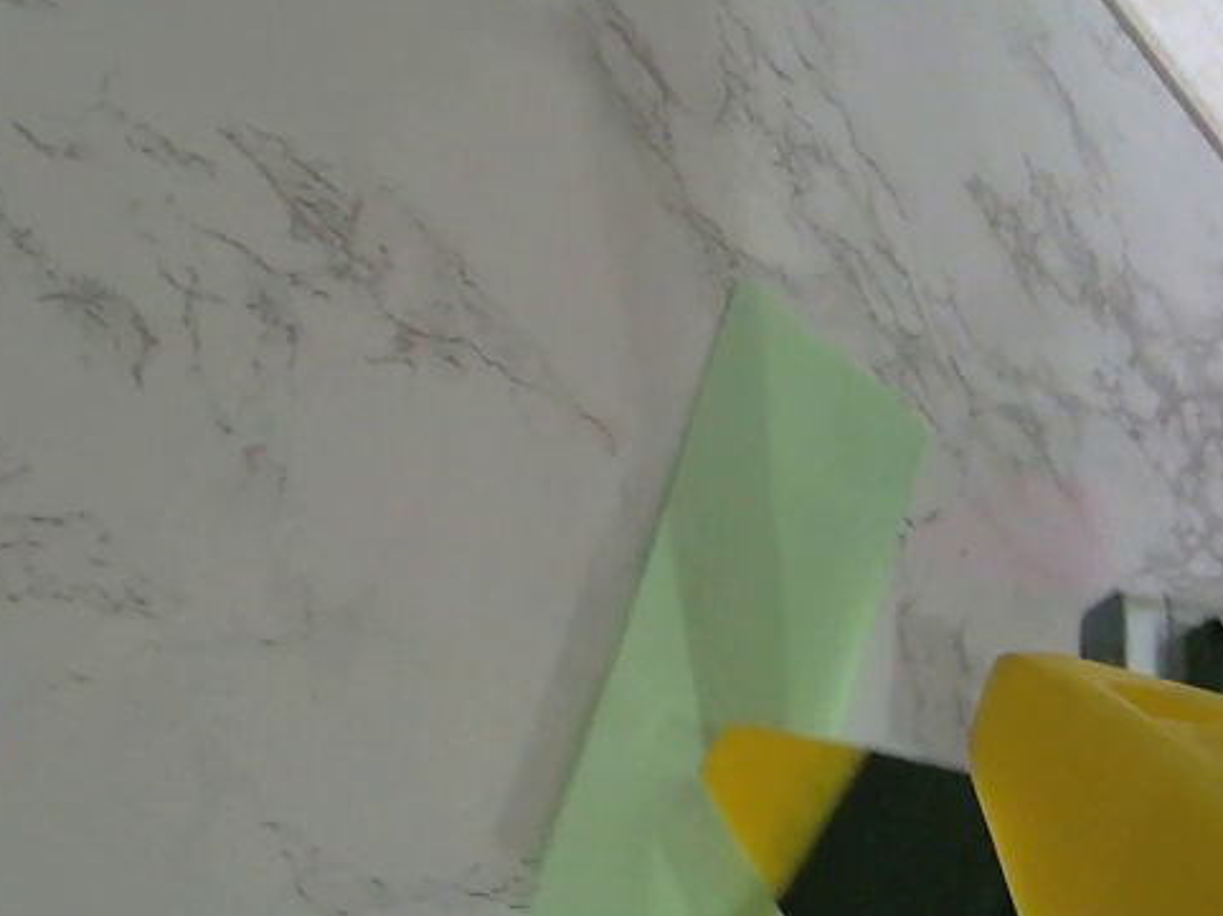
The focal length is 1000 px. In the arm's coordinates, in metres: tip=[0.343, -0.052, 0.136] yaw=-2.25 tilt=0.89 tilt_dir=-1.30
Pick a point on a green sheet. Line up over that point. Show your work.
Green sheet: pixel (792, 483)
Going straight down, the gripper lands at: (110, 627)
Error right in the picture ≈ 0.209 m
Error up in the picture ≈ 0.039 m
Picture right, in the arm's axes = (cos(yaw), sin(yaw)) = (cos(-2.25), sin(-2.25)) = (-0.628, -0.778)
Picture up, in the arm's axes = (-sin(yaw), cos(yaw)) = (0.778, -0.628)
Move = error right · picture right + error up · picture up = 0.209 · (-0.628, -0.778) + 0.039 · (0.778, -0.628) = (-0.101, -0.187) m
Goal = tip + move = (0.343, -0.052) + (-0.101, -0.187) = (0.242, -0.239) m
Length of the move = √((-0.101)² + (-0.187)²) = 0.213 m
Already lined up (within 0.02 m)? 0.213 ≥ 0.02, so no
